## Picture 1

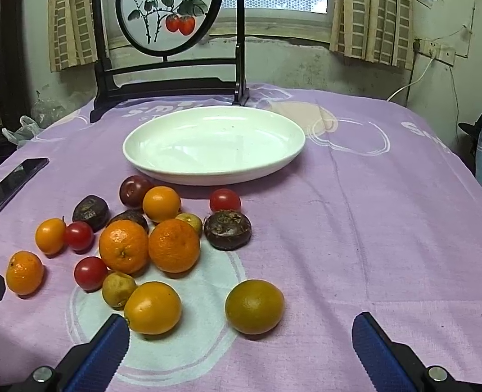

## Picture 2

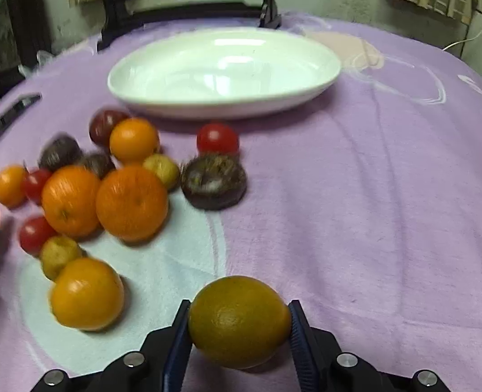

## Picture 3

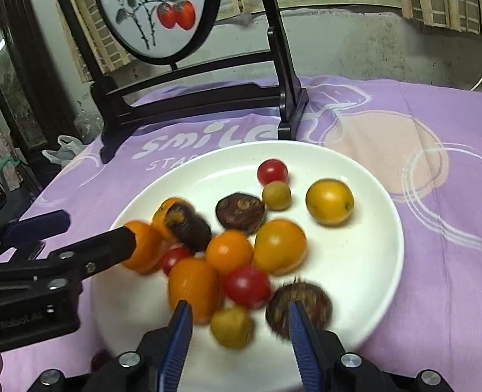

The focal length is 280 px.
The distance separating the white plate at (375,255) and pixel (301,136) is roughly 210 mm.
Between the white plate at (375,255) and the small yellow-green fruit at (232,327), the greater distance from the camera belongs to the white plate.
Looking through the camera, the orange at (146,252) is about 217 mm away.
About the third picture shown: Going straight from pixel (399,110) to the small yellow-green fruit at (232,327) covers 344 mm.
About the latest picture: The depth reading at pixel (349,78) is 886 mm.
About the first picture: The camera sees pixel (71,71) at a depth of 1210 mm.
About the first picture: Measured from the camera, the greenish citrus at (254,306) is 166 mm away.
